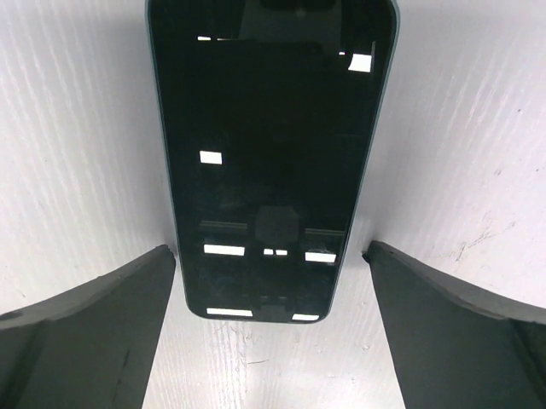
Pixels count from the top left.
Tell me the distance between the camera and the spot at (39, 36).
10.3 centimeters
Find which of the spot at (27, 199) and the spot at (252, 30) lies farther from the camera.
the spot at (27, 199)
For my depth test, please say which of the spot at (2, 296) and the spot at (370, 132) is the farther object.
the spot at (2, 296)
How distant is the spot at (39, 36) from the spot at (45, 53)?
0.5 centimeters
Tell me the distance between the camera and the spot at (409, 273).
10.3 centimeters
